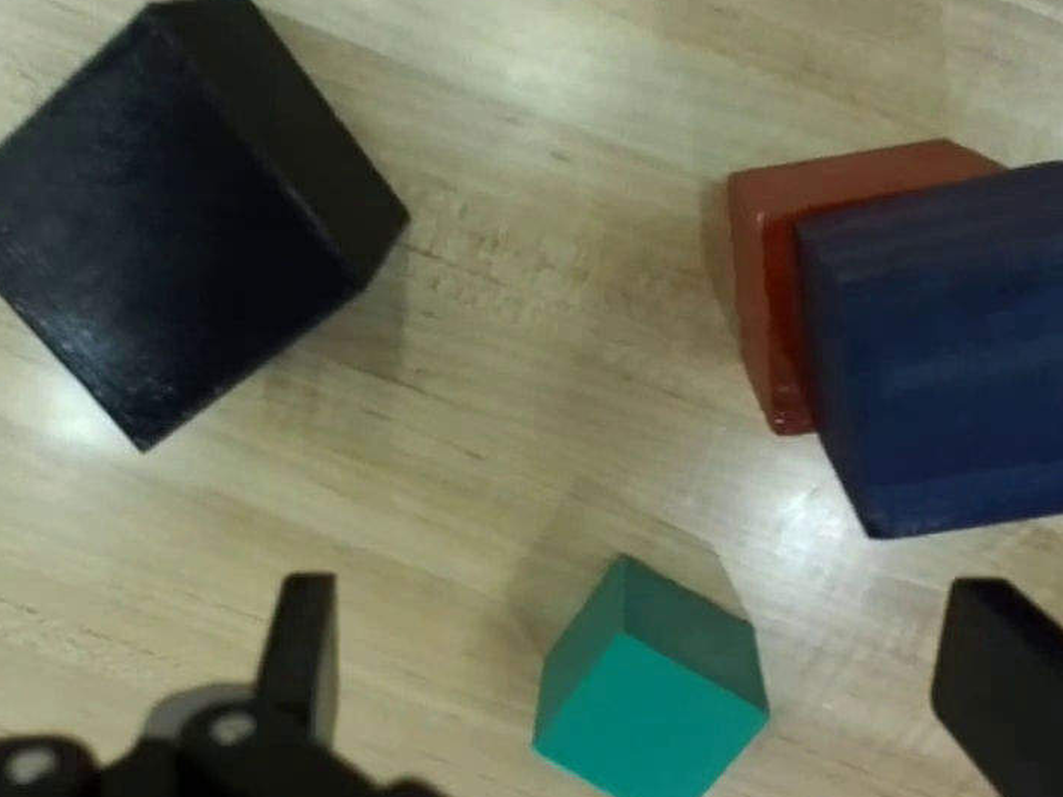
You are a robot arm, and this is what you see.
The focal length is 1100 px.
Input: Do you know how wide the green cube at (648, 727) is?
[A] 4.3 inches [B] 2.4 inches [C] 1.3 inches [D] 0.7 inches
Output: [B]
Input: I'm trying to figure out if the green cube at (648, 727) or the navy blue cube at (1002, 352) is closer to the camera. Which?
[A] the green cube [B] the navy blue cube
Output: [B]
Input: How far is it from the green cube at (648, 727) over to the larger black cube at (152, 238)?
[A] 13.0 inches [B] 9.2 inches [C] 4.7 inches [D] 6.6 inches
Output: [D]
